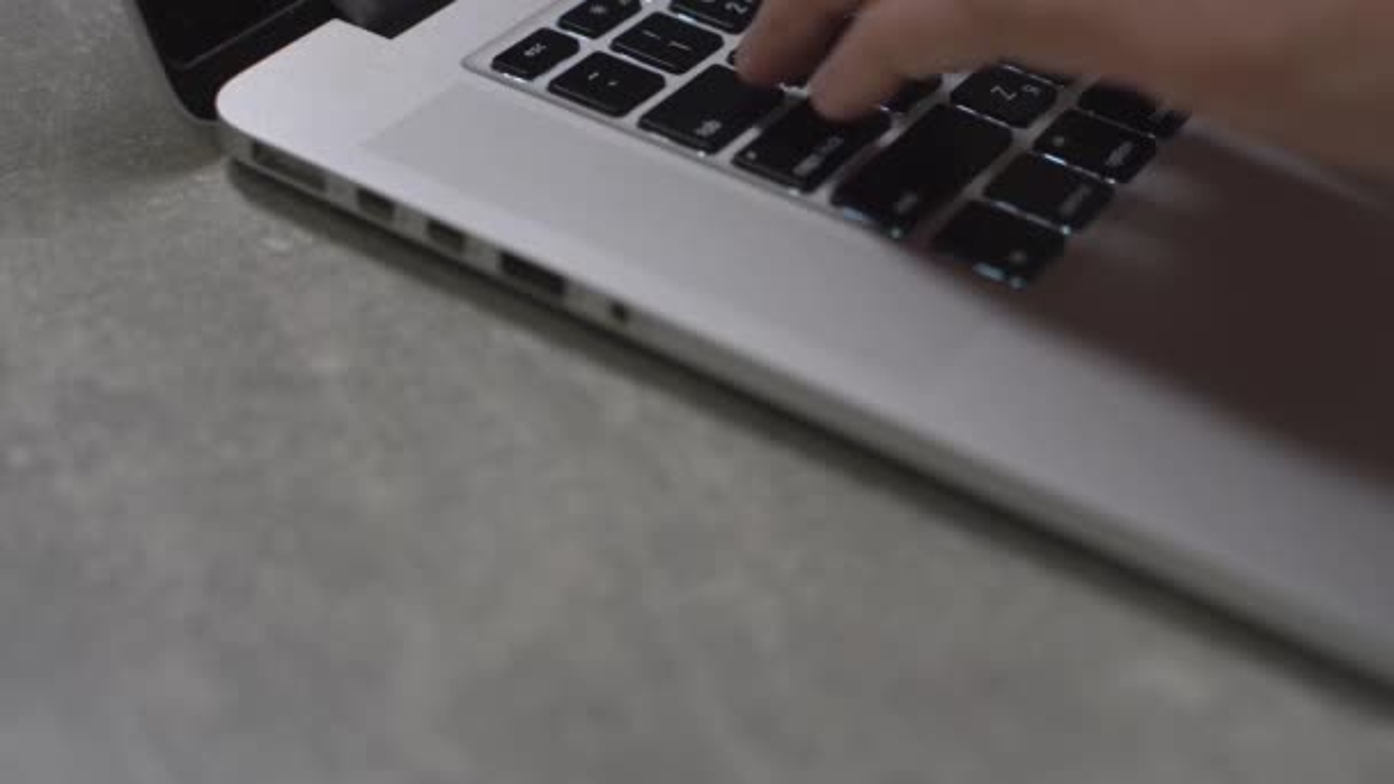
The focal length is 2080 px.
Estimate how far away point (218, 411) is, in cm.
33.2
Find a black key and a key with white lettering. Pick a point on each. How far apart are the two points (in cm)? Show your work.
Black key: at (922, 168), depth ~ 35.6 cm
Key with white lettering: at (808, 147), depth ~ 35.7 cm
Offset in the image plane ~ 2.0 cm
Depth offset = 35.7 - 35.6 = 0.1 cm
Total distance = sqrt(offset in the image plane**2 + depth offset**2) = sqrt(2.0**2 + 0.1**2) = 2.0 cm
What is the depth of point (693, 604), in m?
0.31
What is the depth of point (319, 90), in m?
0.36
